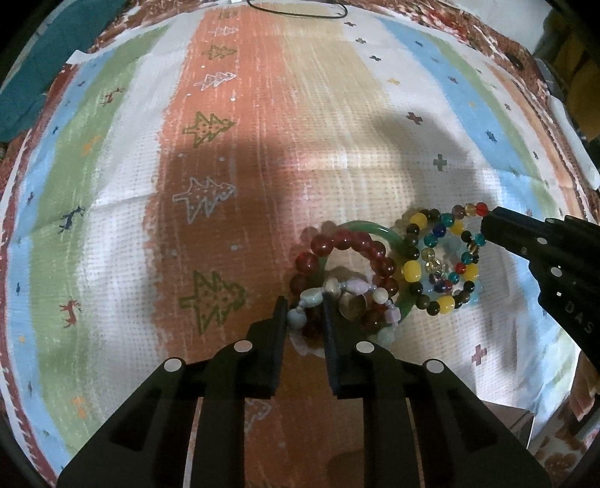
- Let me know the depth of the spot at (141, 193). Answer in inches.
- 5.2 inches, roughly.
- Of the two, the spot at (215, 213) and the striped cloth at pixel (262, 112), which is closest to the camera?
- Pretty sure it's the spot at (215, 213).
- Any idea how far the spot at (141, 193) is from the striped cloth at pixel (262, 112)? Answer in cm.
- Estimated: 11.3 centimeters.
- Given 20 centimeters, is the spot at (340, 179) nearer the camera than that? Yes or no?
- yes
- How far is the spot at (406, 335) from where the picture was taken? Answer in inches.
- Close to 5.3 inches.
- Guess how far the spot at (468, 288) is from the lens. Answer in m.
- I'd say 0.135 meters.
